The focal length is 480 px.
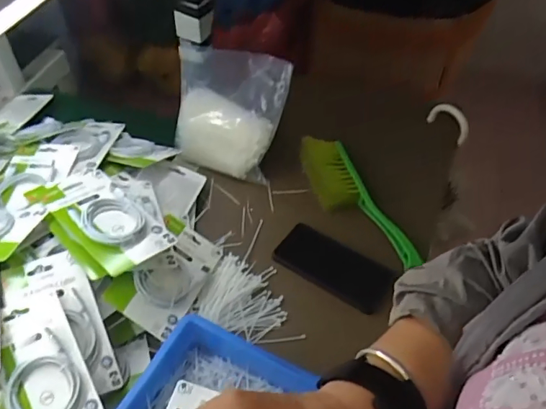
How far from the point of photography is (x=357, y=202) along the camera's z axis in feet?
2.59

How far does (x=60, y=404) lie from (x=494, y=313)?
1.420 ft

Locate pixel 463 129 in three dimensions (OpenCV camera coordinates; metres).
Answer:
(0.335, -0.128, 0.927)

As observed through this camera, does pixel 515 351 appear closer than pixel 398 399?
Yes

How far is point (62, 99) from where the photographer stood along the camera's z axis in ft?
3.32

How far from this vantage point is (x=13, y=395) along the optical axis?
474 mm

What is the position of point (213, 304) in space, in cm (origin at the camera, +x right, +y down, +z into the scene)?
(-8.2, 13.7, 64.5)

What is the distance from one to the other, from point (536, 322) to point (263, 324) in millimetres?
427

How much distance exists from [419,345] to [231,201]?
0.51m

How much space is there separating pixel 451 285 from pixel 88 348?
39.7 cm

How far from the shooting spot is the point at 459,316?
1.124 feet

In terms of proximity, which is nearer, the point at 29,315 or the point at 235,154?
the point at 29,315

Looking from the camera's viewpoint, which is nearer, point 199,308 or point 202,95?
point 199,308

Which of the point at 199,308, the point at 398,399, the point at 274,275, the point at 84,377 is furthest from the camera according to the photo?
the point at 274,275

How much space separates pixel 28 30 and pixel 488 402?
1313mm

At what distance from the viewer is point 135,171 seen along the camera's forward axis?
0.74 metres

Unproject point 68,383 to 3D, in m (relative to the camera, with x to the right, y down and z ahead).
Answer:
(-0.225, 0.195, 0.490)

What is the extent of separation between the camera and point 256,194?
81.6 centimetres

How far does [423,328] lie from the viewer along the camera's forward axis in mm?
350

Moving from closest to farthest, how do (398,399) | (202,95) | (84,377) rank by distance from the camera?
1. (398,399)
2. (84,377)
3. (202,95)

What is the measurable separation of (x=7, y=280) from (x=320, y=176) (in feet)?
1.67

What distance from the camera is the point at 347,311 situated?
2.192ft

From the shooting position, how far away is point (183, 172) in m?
0.80
